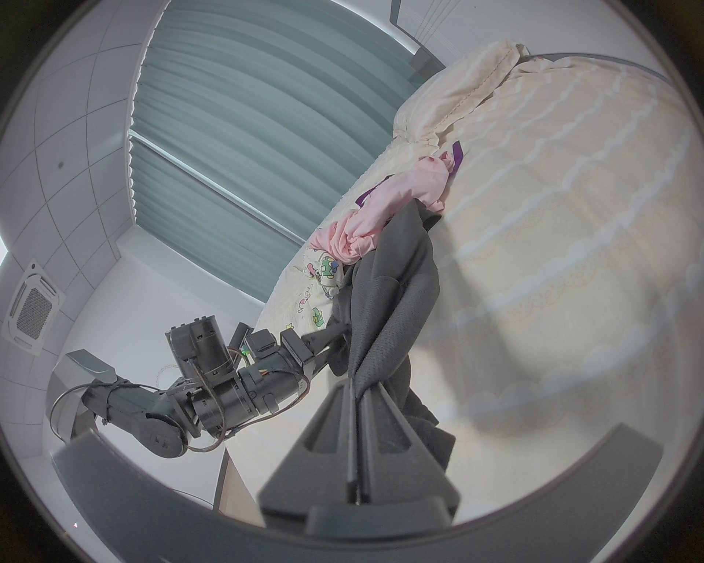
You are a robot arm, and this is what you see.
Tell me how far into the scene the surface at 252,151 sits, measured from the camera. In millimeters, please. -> 1273 mm
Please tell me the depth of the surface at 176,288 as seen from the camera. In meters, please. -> 2.16 m
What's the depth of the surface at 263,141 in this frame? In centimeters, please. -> 121 cm
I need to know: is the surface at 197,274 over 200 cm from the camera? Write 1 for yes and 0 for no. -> 1
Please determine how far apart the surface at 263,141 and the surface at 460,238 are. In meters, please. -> 1.68 m
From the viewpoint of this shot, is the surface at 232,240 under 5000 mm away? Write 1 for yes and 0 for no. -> 1
